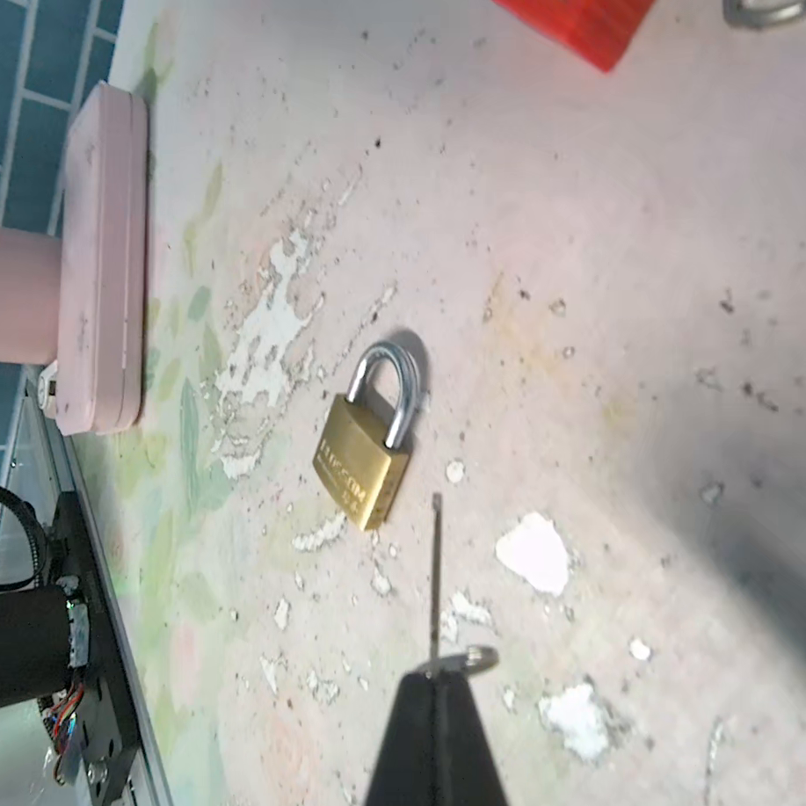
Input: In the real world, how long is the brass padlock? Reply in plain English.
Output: Probably 5cm.
